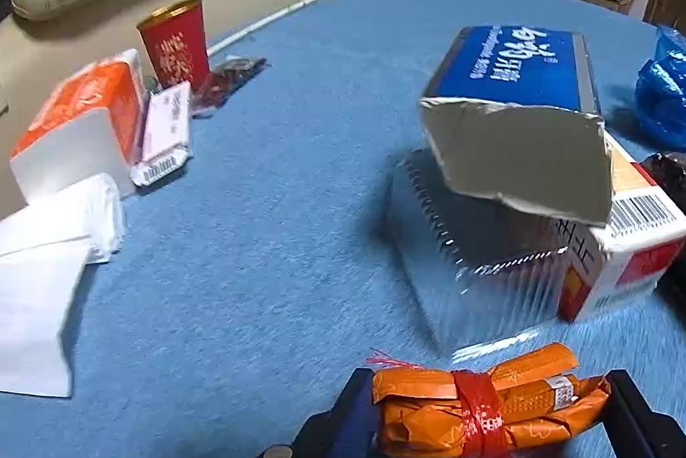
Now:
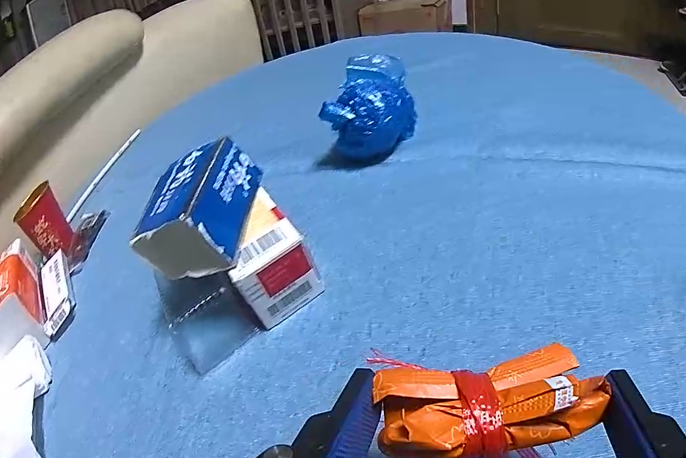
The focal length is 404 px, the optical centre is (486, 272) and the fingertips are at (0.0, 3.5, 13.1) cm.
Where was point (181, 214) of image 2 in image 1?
[572, 105]
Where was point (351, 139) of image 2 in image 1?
[666, 117]
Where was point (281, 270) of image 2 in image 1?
[653, 257]
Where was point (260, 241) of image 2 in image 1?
[635, 203]
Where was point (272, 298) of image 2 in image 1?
[615, 288]
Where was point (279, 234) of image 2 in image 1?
[661, 207]
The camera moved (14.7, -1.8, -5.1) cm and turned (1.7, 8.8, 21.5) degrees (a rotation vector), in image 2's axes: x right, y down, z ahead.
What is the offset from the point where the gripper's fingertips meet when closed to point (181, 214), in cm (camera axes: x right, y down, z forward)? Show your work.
Same point in image 1: (572, 105)
Lens distortion: too large to triangulate
Depth ≈ 15.9 cm
Right of the camera ≈ -15.3 cm
Down from the camera ≈ -2.9 cm
From the fingertips = (right, down, depth) - fingertips = (-15.3, -2.9, 15.9) - (0.0, 3.5, 13.1) = (-15.3, -6.4, 2.8) cm
Between the fingers? no
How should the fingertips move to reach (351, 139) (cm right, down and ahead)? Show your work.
Same point in image 1: (666, 117)
Lens distortion: too large to triangulate
Depth ≈ 30.2 cm
Right of the camera ≈ -10.9 cm
Down from the camera ≈ -10.8 cm
From the fingertips = (right, down, depth) - fingertips = (-10.9, -10.8, 30.2) - (0.0, 3.5, 13.1) = (-10.9, -14.3, 17.1) cm
Between the fingers? no
